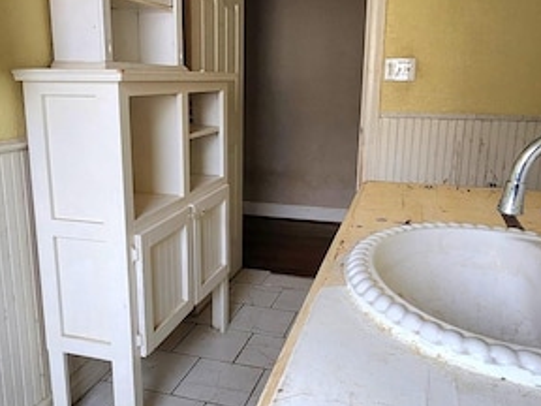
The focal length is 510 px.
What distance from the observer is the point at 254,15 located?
4.11 metres

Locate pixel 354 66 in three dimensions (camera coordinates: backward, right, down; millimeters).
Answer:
(-4027, 642, -1061)

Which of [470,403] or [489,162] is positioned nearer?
[470,403]

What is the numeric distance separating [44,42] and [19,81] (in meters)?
0.18

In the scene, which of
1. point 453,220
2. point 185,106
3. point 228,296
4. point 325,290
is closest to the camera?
point 325,290

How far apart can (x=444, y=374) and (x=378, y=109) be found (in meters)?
2.38

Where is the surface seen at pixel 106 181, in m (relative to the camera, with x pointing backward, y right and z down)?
(-1.47, -0.48, -0.06)

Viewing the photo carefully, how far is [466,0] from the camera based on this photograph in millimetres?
2576

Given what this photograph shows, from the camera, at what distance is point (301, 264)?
3.28 metres

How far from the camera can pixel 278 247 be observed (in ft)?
11.8

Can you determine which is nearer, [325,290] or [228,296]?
[325,290]

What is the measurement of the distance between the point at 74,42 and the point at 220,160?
2.80 ft

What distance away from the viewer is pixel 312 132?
4247mm

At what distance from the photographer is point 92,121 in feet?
4.72

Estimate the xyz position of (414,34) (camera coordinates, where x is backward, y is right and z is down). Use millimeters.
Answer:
(-2669, 732, -864)

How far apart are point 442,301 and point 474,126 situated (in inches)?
77.1

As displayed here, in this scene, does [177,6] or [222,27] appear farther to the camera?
[222,27]

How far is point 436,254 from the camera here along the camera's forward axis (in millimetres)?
994

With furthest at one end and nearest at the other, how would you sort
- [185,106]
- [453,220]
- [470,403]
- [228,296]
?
1. [228,296]
2. [185,106]
3. [453,220]
4. [470,403]

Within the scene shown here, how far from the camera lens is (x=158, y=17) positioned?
1.97 m

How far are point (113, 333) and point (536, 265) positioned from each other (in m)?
1.20

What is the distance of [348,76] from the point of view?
4060mm

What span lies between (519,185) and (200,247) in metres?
1.46
